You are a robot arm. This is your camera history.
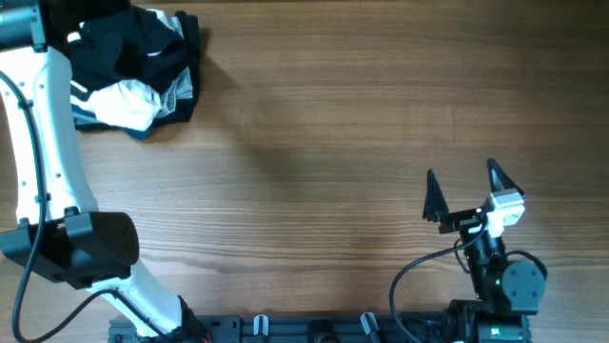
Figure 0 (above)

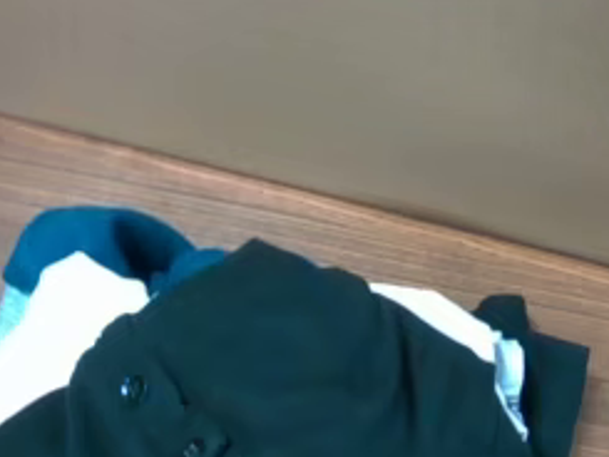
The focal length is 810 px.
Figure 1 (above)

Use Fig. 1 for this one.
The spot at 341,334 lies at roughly 307 mm from the camera.
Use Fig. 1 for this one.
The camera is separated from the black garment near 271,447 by 286 mm.
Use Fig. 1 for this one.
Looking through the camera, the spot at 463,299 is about 474 mm away.
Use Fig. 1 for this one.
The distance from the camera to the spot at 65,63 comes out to 461 mm.
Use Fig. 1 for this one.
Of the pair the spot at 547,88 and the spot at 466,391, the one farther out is the spot at 547,88.
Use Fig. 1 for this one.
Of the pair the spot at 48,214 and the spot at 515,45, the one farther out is the spot at 48,214.
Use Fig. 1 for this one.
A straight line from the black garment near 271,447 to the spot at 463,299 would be 219 mm long.
